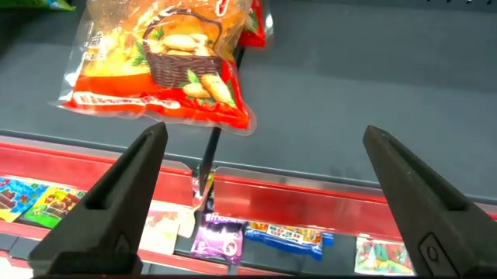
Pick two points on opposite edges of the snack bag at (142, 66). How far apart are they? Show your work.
Actual span ≈ 14.6 cm
Edges: (77, 66), (235, 66)
Span in the image = 235 − 77 = 158 px
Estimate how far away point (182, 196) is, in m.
0.216
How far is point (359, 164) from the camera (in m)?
0.202
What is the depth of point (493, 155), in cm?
21.0
